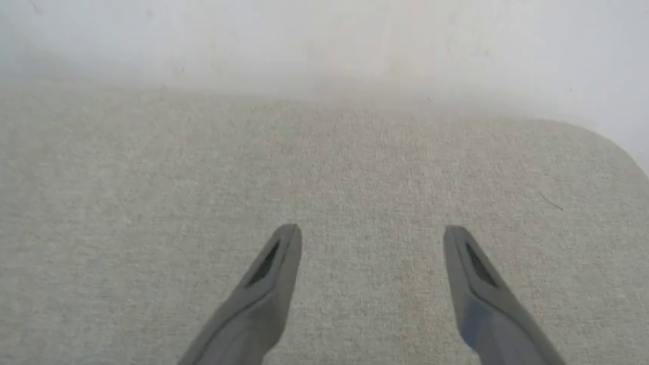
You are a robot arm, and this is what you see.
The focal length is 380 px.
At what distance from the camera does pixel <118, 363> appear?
Around 6.9 in
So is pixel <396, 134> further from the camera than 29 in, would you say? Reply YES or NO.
NO
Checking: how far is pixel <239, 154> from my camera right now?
Around 10.6 in
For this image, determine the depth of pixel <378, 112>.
Around 12.3 in
